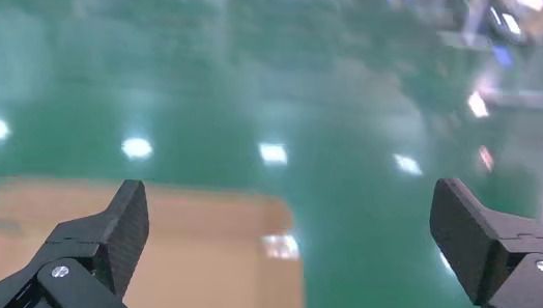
1. How distant is the spot at pixel (31, 296) from the spot at pixel (272, 268), in centimeters? Tell me briefly.
They're about 42.4cm apart.
2. Give the depth of the spot at pixel (31, 296) relative to the camera. [centimeters] Tell me briefly.
Close to 9.8cm.
3. how far between the spot at pixel (283, 263) and the spot at pixel (162, 253)
[centimeters] Tell me briefly.
About 13.7cm.
4. In this picture, how far from the camera is the spot at pixel (162, 253), in centimeters? Tell me briefly.
The camera is 49.9cm from the spot at pixel (162, 253).
5. If you measured straight from the spot at pixel (236, 259) to the spot at pixel (219, 241) with a ruler, what would you get, in centimeters? Tell me briefly.
Looks like 3.4cm.
6. How far does the camera sit from the spot at pixel (236, 259), in centimeters? Tell me briefly.
It's about 50.8cm away.
